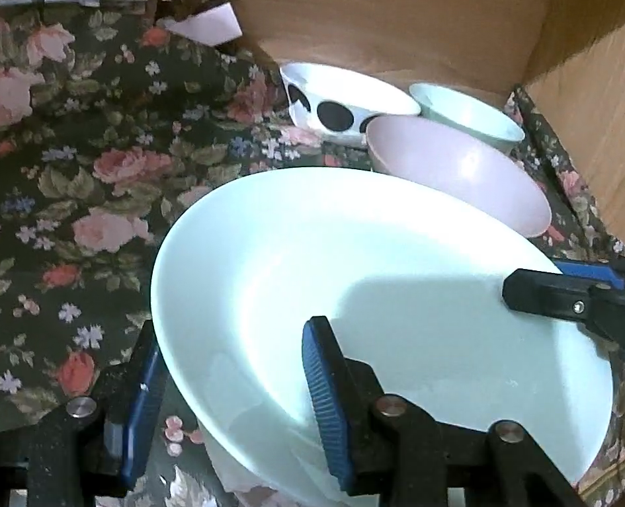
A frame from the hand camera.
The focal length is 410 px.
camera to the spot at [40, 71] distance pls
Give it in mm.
approximately 220 millimetres
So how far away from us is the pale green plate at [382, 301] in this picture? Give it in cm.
approximately 16.0 centimetres
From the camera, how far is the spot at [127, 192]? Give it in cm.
approximately 25.5 centimetres
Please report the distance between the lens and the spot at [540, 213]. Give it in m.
approximately 0.277 metres
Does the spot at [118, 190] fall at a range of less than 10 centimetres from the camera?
no
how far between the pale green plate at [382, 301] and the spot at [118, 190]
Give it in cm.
approximately 19.7 centimetres
